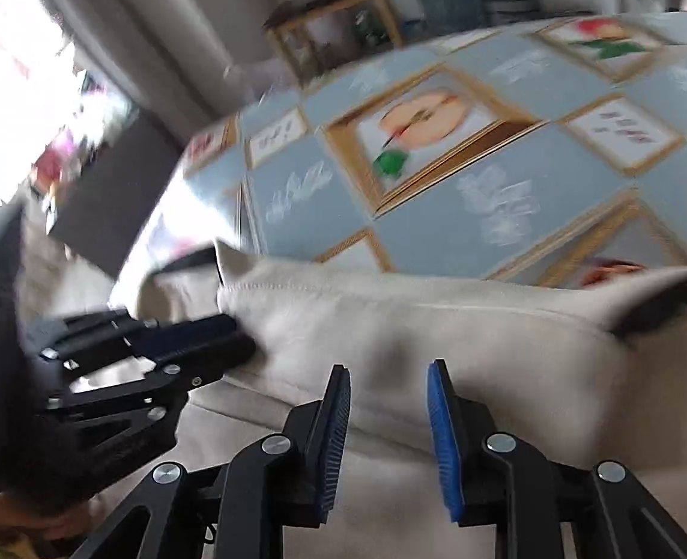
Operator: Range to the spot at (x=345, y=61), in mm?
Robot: 1507 mm
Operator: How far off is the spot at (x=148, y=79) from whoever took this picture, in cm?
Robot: 116.5 cm
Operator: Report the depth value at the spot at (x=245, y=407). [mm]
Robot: 177 mm
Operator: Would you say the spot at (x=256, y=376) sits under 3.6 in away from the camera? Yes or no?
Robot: No
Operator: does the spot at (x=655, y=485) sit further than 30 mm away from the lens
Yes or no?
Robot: Yes
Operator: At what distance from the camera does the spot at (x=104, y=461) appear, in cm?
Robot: 10.5 cm
